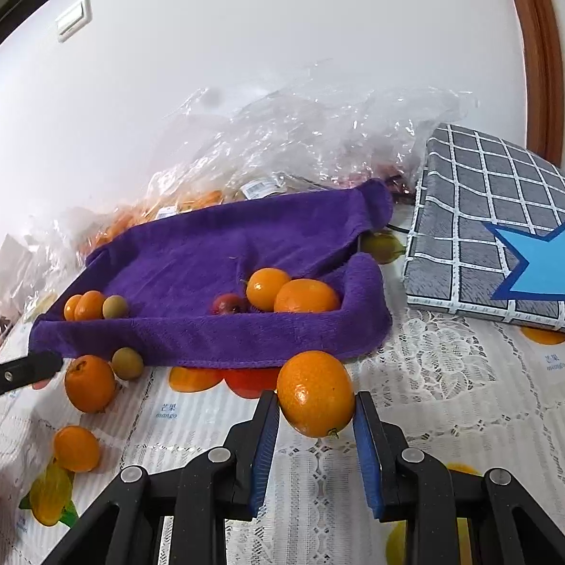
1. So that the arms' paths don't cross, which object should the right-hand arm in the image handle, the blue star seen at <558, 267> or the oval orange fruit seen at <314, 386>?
The blue star.
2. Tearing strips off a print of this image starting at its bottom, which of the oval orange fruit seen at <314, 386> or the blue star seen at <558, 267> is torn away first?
The oval orange fruit.
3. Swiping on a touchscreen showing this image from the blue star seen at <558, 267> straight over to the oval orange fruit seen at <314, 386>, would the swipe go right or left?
Left.
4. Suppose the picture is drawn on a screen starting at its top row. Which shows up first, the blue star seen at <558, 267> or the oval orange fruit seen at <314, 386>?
The blue star.
